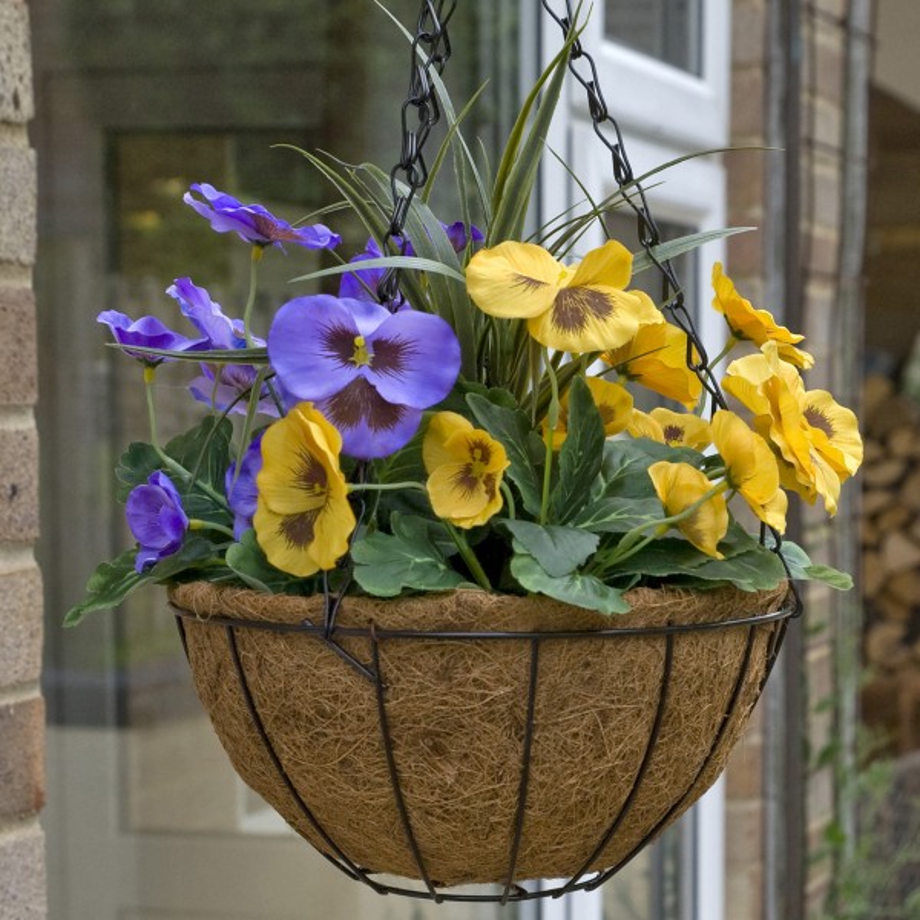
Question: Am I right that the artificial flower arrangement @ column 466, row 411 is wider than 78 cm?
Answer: No

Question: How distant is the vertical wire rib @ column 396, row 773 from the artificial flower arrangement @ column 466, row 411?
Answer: 17.5 cm

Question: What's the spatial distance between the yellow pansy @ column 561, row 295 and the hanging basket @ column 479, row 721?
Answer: 19.9 cm

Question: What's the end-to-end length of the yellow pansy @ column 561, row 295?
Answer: 9.0 cm

